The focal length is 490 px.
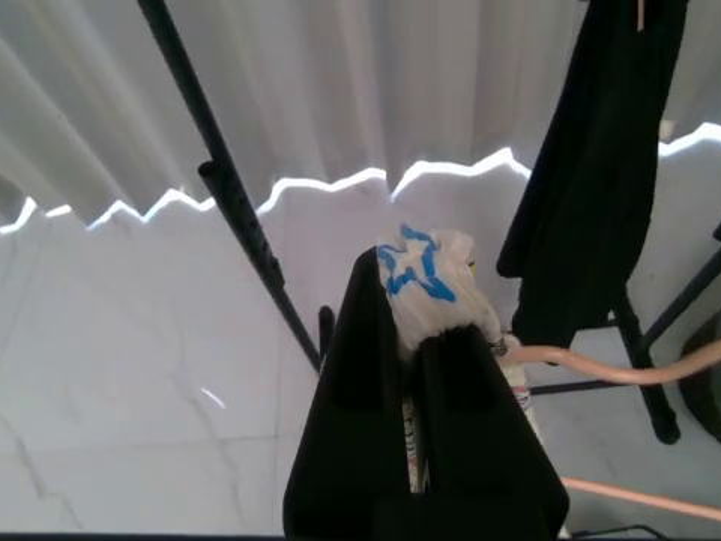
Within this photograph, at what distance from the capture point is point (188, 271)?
139.1cm

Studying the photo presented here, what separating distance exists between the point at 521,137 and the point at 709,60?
0.467 meters

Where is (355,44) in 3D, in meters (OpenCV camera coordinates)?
(-0.011, -0.520, 1.124)

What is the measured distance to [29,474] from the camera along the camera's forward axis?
1.135 metres

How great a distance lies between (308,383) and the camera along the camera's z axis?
3.894 feet

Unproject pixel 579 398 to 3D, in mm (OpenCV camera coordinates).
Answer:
(503, 296, 1123)

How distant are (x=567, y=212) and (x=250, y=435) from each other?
870 mm

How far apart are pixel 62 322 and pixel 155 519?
0.622 meters

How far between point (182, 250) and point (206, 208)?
0.156 m

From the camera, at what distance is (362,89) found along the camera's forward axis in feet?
4.039

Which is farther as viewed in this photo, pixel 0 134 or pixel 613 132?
pixel 0 134

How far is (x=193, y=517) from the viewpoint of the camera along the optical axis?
1.056 m

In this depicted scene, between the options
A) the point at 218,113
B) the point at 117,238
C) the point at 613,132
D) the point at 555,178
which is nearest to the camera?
the point at 613,132

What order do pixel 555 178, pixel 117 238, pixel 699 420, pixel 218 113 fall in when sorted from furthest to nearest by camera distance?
pixel 117 238, pixel 218 113, pixel 699 420, pixel 555 178

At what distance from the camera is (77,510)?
3.550 ft

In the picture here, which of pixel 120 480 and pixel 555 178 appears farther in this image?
pixel 120 480

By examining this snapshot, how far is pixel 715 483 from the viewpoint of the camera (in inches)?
39.51

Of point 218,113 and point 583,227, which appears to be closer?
point 583,227

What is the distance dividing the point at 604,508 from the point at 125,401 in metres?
1.121

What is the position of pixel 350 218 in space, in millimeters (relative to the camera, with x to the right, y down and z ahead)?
(-26, -152, 1443)

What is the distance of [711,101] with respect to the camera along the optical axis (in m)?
1.327

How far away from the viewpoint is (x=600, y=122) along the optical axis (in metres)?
0.510

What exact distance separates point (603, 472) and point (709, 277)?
18.72 inches
